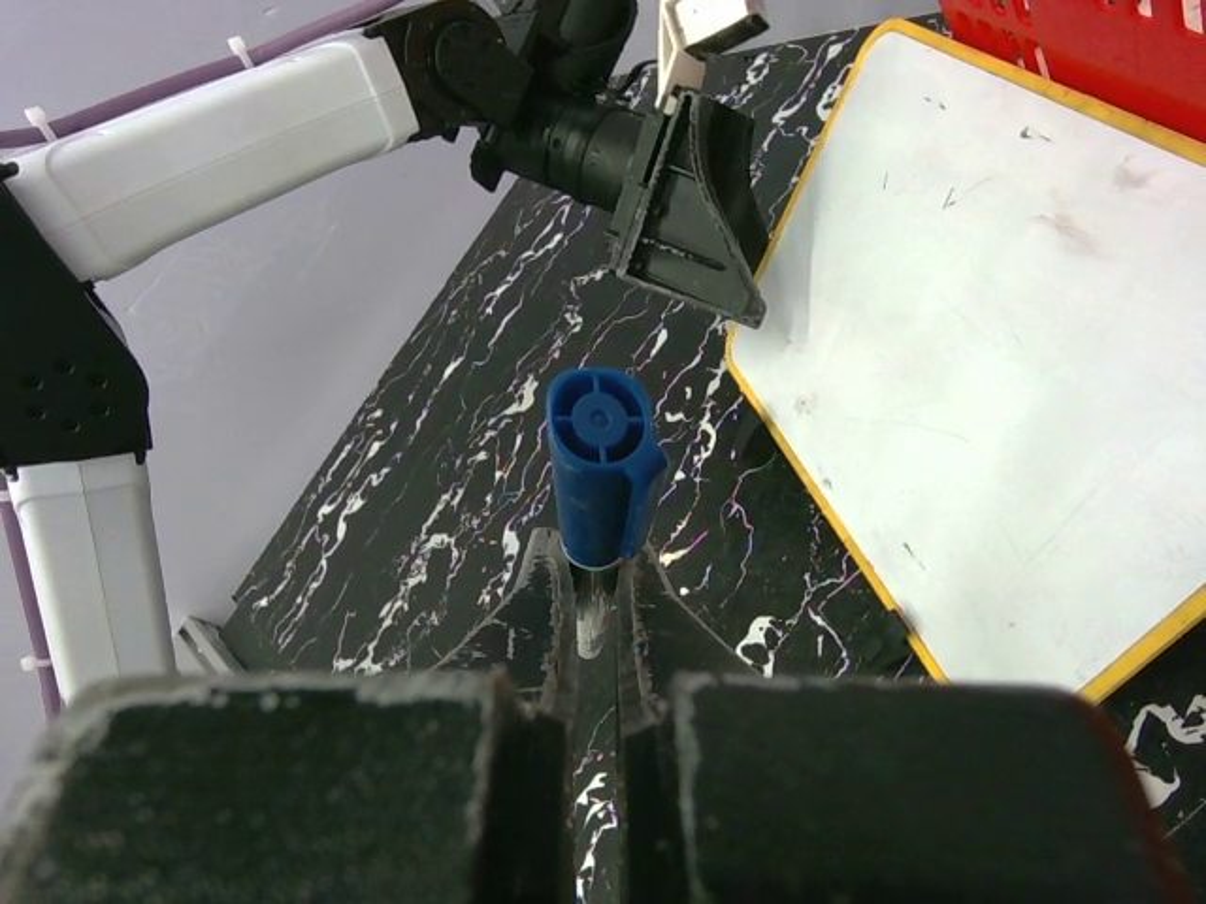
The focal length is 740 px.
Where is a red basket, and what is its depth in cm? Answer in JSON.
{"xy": [1133, 55], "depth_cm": 25.2}
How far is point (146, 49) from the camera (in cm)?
62.6
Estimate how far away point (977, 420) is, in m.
0.31
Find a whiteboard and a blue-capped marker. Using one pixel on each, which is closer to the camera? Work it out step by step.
Whiteboard: pixel (973, 368), depth ~ 31.2 cm
Blue-capped marker: pixel (609, 462), depth ~ 9.9 cm
Depths: 9.9 < 31.2
Closer: blue-capped marker
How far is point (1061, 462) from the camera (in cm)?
27.3
